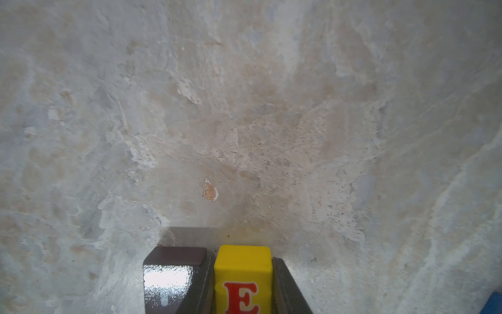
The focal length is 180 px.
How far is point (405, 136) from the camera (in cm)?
9.9
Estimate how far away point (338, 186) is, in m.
0.10
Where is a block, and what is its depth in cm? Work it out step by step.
Pixel: (243, 264)
Edge pixels: (215, 279), (272, 279)
Size in the image = 272 - 215 = 57 px
Actual size ~ 2.6 cm
Distance = focal length * actual size / size in the image = 180 * 2.6 / 57 = 8.2 cm
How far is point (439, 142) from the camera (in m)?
0.10
